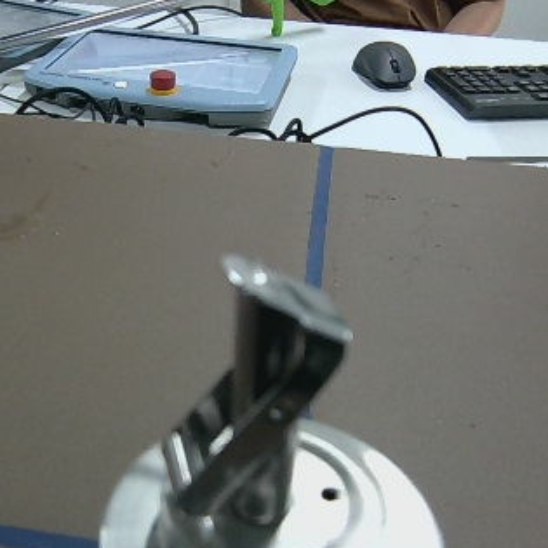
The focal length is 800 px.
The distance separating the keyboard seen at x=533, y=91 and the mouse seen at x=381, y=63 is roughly 0.187 m.
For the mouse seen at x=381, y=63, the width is 0.079 m.
